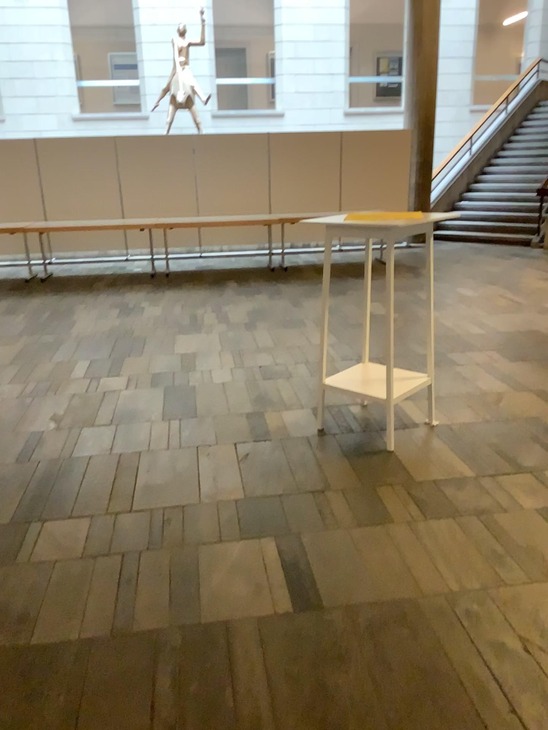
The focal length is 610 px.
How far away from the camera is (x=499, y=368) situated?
4379 mm

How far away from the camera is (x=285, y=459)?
315cm

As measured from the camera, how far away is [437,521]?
257 cm

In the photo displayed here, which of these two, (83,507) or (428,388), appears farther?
(428,388)

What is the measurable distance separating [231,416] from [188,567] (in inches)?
57.3

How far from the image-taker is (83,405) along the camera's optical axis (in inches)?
156

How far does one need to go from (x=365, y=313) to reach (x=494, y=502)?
4.72 ft

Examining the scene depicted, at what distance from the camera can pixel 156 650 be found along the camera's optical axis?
1927mm

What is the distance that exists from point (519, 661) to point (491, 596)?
0.29 m

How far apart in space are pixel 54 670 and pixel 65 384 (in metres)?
2.70

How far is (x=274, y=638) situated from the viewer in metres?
1.96

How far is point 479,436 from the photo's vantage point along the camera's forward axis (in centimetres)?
336

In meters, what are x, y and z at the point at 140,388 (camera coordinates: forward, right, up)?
(4.22, -0.94, -0.17)

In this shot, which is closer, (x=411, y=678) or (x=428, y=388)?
(x=411, y=678)

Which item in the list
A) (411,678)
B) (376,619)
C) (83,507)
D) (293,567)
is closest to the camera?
(411,678)

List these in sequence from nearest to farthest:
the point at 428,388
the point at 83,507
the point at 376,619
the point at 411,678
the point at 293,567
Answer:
the point at 411,678 → the point at 376,619 → the point at 293,567 → the point at 83,507 → the point at 428,388

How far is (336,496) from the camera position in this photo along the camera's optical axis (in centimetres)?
279

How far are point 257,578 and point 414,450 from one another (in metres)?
1.31

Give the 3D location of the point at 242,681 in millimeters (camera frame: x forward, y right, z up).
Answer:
(1797, -96, -946)

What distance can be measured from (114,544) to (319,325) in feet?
5.17

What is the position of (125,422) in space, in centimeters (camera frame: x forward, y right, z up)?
(367, -91, -36)

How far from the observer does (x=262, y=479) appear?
9.70 feet
